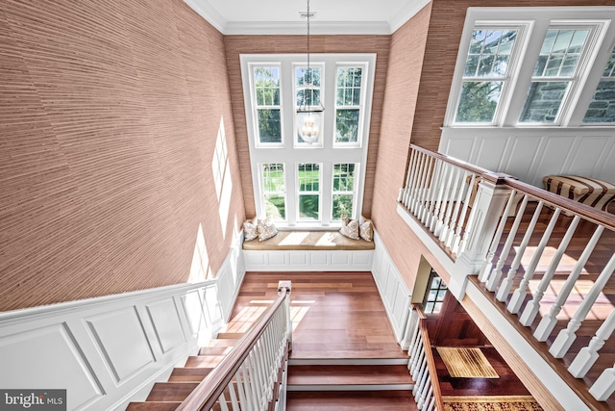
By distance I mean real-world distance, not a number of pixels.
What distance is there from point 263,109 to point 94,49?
299 centimetres

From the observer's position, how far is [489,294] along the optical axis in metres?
1.60

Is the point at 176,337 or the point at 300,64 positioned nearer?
the point at 176,337

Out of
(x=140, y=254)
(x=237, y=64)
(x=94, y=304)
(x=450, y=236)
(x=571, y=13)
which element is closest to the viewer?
(x=94, y=304)

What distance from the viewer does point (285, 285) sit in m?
2.63

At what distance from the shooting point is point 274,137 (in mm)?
4445

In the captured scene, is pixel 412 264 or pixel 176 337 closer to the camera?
pixel 176 337

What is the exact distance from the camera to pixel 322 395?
9.67ft

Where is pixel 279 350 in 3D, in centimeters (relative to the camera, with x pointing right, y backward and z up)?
(-29, -234, -147)

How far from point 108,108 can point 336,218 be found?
4224mm

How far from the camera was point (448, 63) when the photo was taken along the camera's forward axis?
8.79 feet

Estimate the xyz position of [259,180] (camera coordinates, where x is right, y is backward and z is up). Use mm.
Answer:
(-974, -4727, 512)

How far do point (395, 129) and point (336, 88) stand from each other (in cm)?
133

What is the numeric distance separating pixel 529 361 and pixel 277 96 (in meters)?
4.40

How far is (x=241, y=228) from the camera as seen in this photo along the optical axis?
15.5 ft

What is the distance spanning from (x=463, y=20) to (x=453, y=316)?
4147 mm

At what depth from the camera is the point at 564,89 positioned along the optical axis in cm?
287

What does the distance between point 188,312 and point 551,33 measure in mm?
5052

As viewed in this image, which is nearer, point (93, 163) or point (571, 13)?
point (93, 163)

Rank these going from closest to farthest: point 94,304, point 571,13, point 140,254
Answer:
point 94,304, point 140,254, point 571,13

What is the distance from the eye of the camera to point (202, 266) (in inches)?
109

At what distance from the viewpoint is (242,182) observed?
4.69 meters

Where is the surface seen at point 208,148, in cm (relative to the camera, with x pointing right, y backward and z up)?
(-131, -305, 75)
